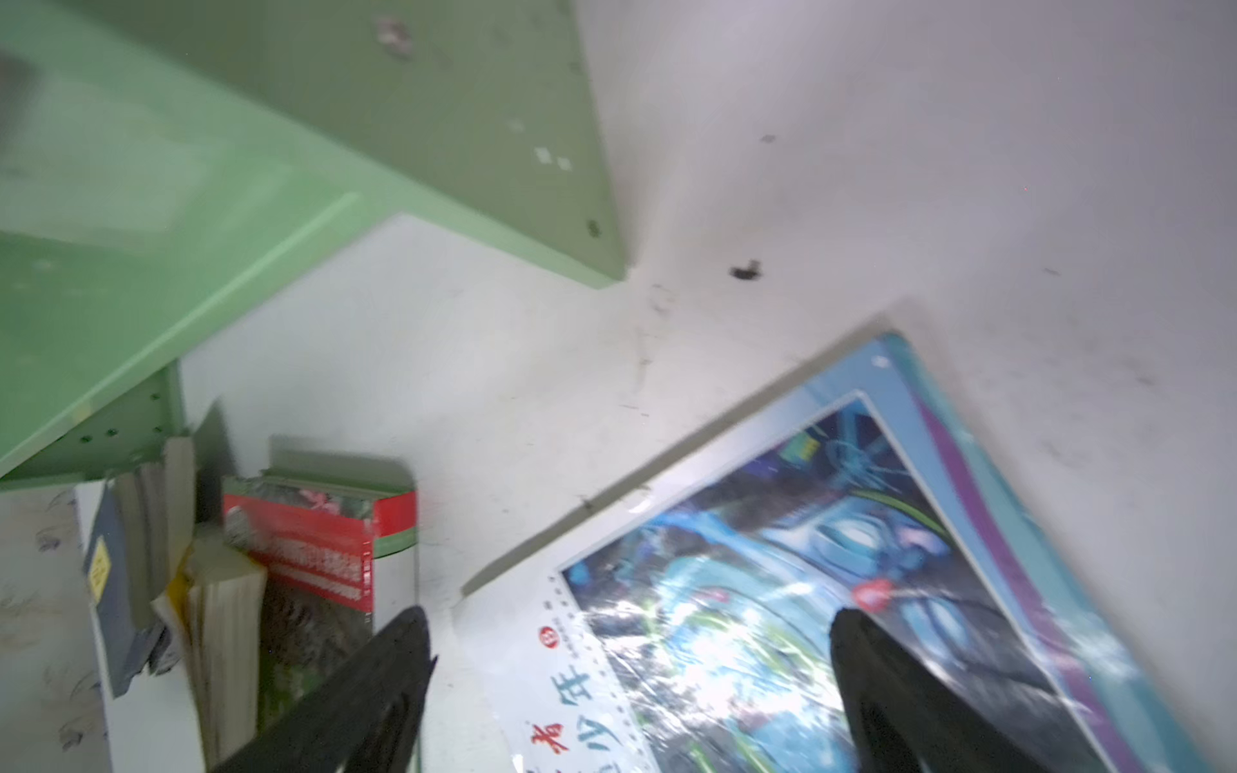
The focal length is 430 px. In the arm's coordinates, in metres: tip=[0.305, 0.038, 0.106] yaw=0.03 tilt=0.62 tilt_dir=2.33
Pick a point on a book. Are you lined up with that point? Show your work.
Book: pixel (646, 642)
Going straight down, the gripper lands at: (728, 507)
Offset right in the image ≈ -0.038 m
Offset up in the image ≈ -0.066 m
Image right, in the arm's axes = (cos(yaw), sin(yaw)) = (cos(0.03), sin(0.03)) = (1.000, 0.030)
Image up, in the arm's axes = (-sin(yaw), cos(yaw)) = (-0.030, 1.000)
Move = offset right × image right + offset up × image up = -0.038 × (1.000, 0.030) + (-0.066) × (-0.030, 1.000) = (-0.036, -0.067) m
Target = tip + move = (0.305, 0.038) + (-0.036, -0.067) = (0.269, -0.029) m
Length of the move = √((-0.036)² + (-0.067)²) = 0.076 m
Lined up (within 0.02 m)? 0.076 ≥ 0.02, so no
